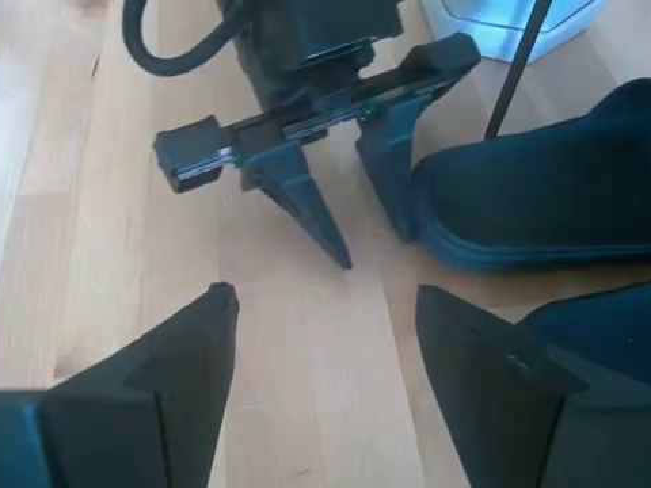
Determine if the end effector, advanced 30 cm along its pointing direction, would still be short of the black slide at (586, 190). (yes/no) -> no
Left or right of the gripper: the black slide at (586, 190)? -> right
